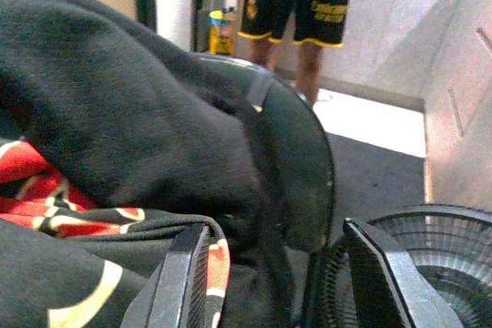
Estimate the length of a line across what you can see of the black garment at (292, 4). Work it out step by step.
Physical size ≈ 29.4 cm
Opposite edges: (245, 1), (346, 8)
Size in the image = √((346 − 245)² + (8 − 1)²) = 101 px
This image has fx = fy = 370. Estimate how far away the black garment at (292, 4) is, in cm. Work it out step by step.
Depth = focal length × physical size ÷ size in the image = 370 × 29.4 ÷ 101 = 107.7 cm
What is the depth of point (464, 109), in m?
1.178
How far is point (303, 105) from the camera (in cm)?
38.4
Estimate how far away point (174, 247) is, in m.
0.090
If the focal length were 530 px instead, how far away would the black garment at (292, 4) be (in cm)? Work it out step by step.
Depth = focal length × physical size ÷ size in the image = 530 × 29.4 ÷ 101 = 154.3 cm
